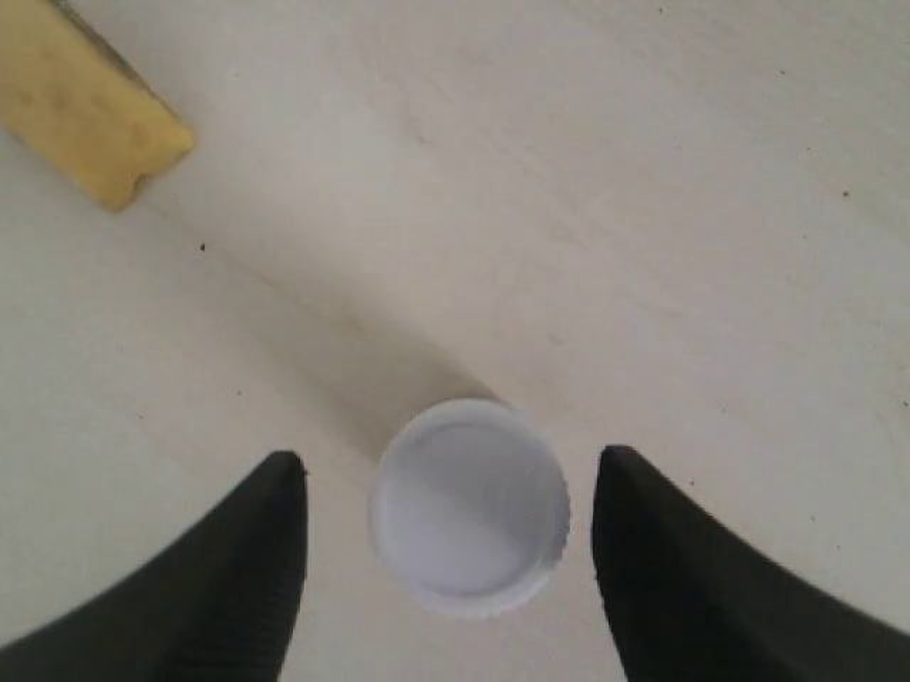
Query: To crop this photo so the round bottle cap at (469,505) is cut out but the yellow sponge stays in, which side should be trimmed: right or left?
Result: Right
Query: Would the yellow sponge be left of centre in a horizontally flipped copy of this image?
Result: No
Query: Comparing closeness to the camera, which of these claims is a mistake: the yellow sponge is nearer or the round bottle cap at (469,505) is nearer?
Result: The yellow sponge is nearer
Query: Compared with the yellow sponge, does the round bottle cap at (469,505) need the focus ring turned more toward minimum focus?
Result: Yes
